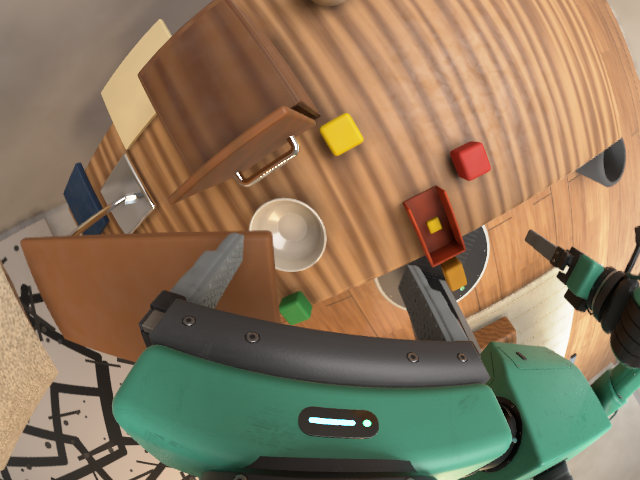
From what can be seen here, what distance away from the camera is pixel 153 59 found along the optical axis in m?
0.224

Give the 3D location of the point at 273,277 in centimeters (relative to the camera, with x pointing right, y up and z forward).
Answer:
(-3.7, -2.9, 19.1)

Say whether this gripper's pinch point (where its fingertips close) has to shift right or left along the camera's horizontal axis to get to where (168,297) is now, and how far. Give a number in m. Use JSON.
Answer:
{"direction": "left", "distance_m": 0.063}

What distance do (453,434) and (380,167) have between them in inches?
17.89

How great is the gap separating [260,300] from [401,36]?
1.632 feet

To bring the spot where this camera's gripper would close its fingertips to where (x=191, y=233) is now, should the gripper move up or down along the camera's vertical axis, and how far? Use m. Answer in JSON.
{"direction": "up", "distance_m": 0.021}

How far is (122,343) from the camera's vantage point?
223 mm

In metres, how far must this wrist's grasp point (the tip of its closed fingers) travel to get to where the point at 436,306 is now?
0.077

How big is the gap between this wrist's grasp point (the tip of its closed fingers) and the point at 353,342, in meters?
0.093

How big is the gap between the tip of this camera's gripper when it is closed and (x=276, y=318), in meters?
0.080

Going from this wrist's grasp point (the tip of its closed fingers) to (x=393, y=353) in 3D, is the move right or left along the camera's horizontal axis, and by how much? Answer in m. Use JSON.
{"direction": "right", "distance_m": 0.020}

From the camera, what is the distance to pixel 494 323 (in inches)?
52.94

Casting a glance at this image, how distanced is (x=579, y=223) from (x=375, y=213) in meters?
1.811

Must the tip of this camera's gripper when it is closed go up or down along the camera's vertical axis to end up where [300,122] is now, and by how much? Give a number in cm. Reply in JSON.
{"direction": "up", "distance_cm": 14.4}

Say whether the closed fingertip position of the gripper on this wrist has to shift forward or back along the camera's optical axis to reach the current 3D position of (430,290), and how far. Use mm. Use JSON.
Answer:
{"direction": "back", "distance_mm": 30}

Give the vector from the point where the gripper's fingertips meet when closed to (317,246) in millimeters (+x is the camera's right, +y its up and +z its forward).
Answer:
(-8, 2, 331)

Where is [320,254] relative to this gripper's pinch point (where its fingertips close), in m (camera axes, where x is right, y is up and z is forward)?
(-0.002, -0.012, 0.304)

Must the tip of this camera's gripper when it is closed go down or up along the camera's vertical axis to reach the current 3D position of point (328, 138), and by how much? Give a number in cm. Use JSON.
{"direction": "up", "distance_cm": 18.6}

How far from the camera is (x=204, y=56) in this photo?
223mm

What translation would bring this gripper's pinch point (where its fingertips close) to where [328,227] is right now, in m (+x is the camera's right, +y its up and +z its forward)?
(0.014, 0.041, 0.346)
